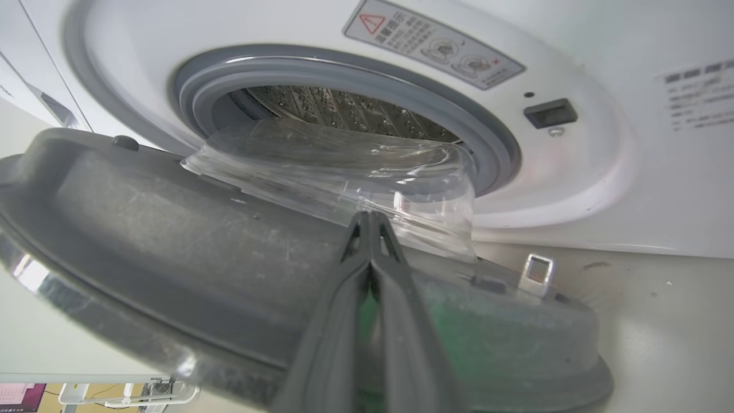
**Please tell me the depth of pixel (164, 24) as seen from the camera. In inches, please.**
6.1 inches

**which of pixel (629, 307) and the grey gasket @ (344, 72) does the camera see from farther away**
Pixel (629, 307)

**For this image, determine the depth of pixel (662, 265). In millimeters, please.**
437 millimeters

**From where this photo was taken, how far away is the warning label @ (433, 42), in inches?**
5.1 inches

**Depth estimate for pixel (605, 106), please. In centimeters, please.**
13.6 centimeters

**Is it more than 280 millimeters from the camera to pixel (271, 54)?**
No

